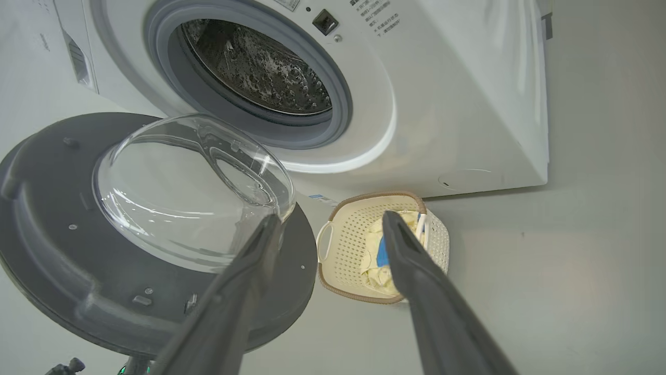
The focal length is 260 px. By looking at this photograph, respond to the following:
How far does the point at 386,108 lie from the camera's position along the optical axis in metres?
0.370

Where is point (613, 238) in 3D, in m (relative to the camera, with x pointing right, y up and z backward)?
(0.415, -0.081, -0.359)

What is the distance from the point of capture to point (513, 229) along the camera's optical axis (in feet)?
1.535

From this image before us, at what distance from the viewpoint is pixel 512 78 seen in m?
0.366

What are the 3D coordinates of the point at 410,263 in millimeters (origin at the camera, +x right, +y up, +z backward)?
(25, -25, -80)

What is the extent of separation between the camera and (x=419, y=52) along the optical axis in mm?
257

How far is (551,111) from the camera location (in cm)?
49.6

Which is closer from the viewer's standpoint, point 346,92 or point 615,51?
point 346,92

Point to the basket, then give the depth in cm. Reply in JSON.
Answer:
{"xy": [344, 244], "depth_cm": 67.7}

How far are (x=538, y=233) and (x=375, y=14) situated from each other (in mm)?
447

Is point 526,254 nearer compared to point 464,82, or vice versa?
point 464,82

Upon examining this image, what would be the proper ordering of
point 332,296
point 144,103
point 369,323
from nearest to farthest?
1. point 144,103
2. point 369,323
3. point 332,296

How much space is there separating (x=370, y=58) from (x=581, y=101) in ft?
1.496

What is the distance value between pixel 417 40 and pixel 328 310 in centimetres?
70.3

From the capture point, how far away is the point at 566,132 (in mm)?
462

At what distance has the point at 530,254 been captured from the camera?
432 millimetres

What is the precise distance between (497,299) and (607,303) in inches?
5.73

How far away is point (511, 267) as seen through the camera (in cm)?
44.6
